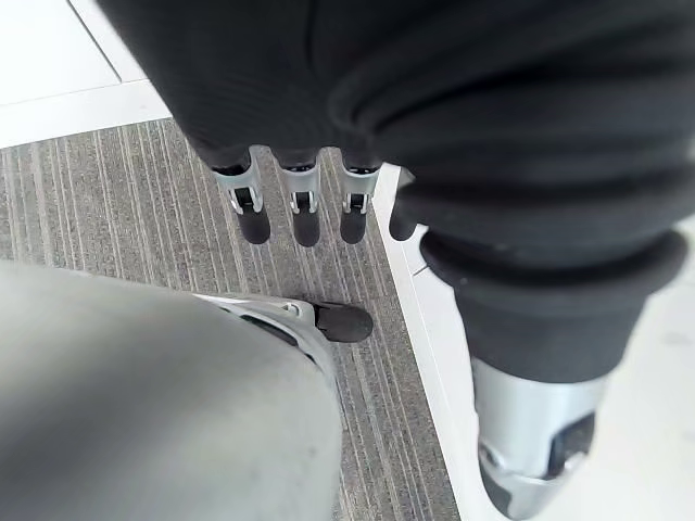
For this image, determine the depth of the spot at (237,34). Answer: 4.7 centimetres
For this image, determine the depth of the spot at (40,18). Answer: 38.6 centimetres
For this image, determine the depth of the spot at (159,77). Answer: 6.2 centimetres
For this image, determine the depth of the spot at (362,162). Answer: 11.9 centimetres
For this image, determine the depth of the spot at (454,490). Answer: 53.4 centimetres
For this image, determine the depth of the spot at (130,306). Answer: 9.2 centimetres
